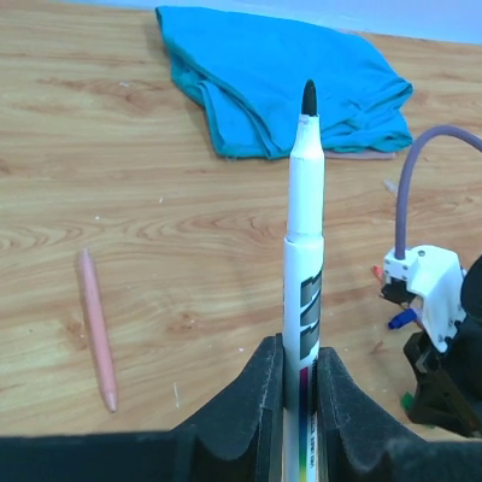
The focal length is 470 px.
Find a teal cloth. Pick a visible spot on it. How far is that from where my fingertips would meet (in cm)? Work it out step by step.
Where the fingertips would meet: pixel (301, 352), depth ~ 14.9 cm
Teal cloth: pixel (244, 65), depth ~ 55.4 cm
Forward = object depth - fingertip depth = 55.4 - 14.9 = 40.5 cm
Right of the fingertips ~ -7.0 cm
Down from the fingertips ~ -28.8 cm
Total distance = sqrt(forward**2 + right**2 + down**2) = sqrt(40.5**2 + (-7.0)**2 + (-28.8)**2) = 50.2 cm
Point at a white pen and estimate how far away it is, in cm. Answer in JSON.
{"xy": [303, 256], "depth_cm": 11.4}
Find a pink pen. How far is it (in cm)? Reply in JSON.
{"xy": [107, 384], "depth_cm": 37.1}
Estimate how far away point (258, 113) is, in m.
0.517
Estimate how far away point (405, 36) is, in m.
0.801
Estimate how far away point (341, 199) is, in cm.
56.5
